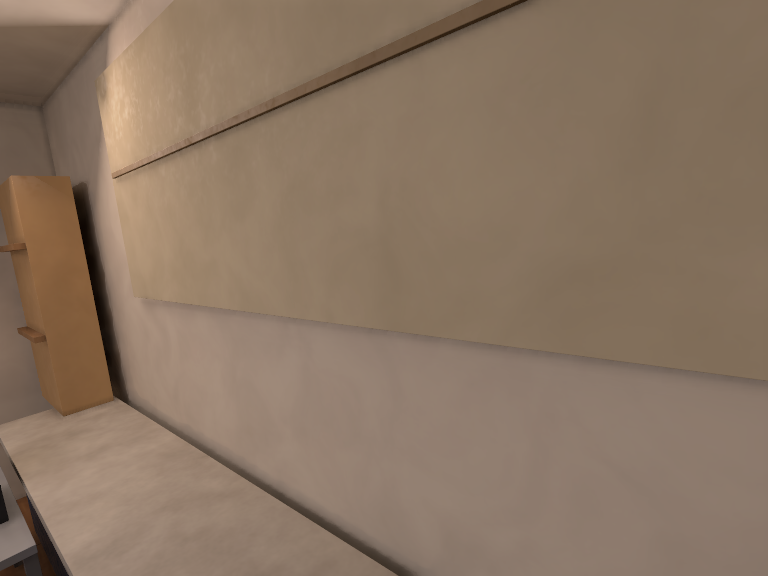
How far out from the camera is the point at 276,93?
136.6cm

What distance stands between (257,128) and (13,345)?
124.34 inches

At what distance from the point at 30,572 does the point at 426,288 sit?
2.22m

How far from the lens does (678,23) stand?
676 mm

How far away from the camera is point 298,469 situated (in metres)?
1.73

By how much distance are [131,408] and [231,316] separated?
1.58m

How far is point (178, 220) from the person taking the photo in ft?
6.58

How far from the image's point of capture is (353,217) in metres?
1.23

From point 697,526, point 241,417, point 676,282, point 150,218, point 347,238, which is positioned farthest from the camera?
point 150,218

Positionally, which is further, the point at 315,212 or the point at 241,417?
the point at 241,417

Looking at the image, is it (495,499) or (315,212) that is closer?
(495,499)

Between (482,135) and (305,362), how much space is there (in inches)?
40.04

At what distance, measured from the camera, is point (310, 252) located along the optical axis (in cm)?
139.2

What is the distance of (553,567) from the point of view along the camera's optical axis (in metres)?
1.03

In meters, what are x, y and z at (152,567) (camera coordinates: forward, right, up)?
(1.442, -0.783, -0.945)

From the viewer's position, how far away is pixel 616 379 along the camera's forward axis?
0.86 metres

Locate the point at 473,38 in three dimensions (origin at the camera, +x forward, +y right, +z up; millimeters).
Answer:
(903, 190, 528)

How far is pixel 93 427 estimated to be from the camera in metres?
2.62

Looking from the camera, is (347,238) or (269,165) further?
(269,165)

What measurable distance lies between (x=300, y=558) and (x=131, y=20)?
2.45 meters

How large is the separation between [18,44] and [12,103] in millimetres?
1192

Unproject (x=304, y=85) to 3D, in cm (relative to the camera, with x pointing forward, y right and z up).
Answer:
(125.1, -23.3, 59.4)

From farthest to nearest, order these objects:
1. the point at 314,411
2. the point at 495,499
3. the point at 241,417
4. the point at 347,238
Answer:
the point at 241,417
the point at 314,411
the point at 347,238
the point at 495,499
